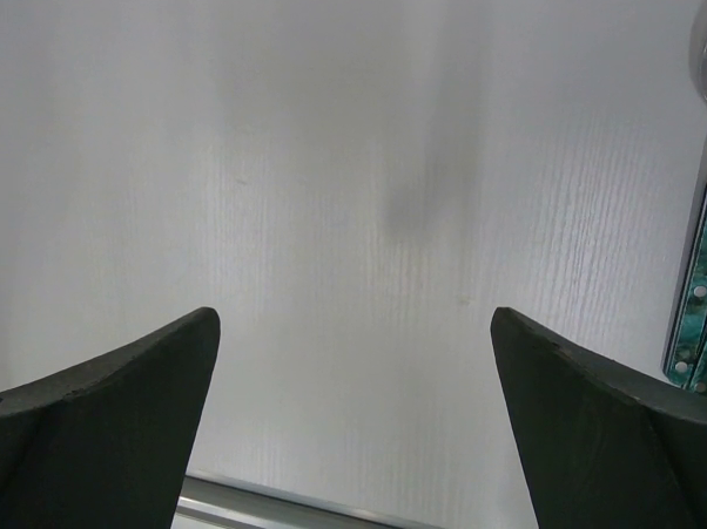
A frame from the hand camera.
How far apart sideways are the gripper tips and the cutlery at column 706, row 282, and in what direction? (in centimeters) 19.0cm right, roughly.
